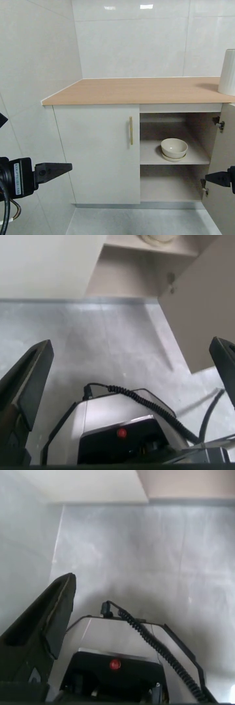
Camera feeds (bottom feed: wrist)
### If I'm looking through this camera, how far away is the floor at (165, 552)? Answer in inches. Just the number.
32.3

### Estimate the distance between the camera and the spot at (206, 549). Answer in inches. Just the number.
30.1

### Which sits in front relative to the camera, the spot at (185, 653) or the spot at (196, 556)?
spot at (185, 653)

